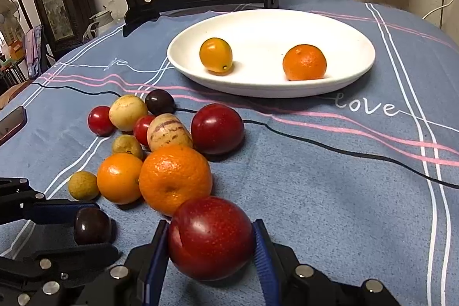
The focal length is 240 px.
Looking at the red plum near <211, 237>, how wide is it?
Around 0.040 meters.

The dark plum near <92, 225> vs the red plum near <211, 237>, which is nearer the lens?
The red plum.

The dark plum near <92, 225> and the red plum near <211, 237>: distance?
Around 0.090 meters.

